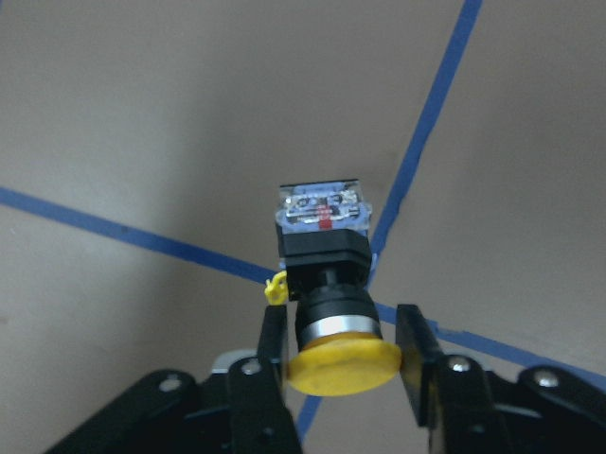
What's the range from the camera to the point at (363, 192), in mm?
251
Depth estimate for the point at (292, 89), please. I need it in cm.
24.7
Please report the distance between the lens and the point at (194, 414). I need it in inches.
4.0
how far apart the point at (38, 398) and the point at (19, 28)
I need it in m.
0.212
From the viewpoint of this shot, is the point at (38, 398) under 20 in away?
yes
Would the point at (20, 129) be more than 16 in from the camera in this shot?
no
